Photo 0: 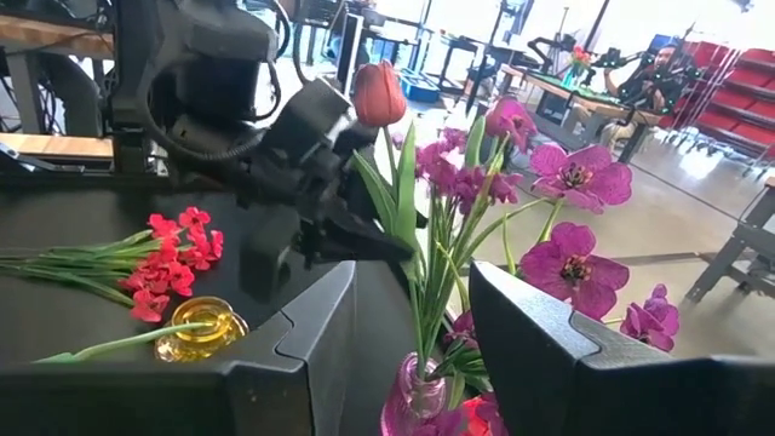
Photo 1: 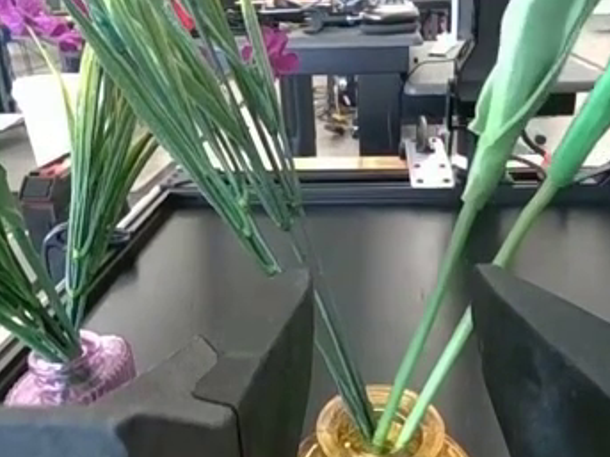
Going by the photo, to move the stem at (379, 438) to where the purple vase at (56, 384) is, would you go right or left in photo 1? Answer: Left
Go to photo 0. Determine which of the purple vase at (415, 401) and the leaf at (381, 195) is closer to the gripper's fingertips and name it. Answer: The leaf
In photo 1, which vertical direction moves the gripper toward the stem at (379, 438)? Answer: Down
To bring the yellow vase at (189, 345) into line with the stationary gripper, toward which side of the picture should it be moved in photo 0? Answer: Right
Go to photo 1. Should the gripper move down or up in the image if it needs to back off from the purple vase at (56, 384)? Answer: Up
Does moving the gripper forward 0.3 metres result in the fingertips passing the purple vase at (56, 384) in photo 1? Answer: Yes
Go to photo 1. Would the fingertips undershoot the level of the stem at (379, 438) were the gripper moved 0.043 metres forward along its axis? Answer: Yes
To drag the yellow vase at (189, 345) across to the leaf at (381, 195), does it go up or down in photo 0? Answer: Up
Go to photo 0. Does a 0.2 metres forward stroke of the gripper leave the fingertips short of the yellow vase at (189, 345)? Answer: No
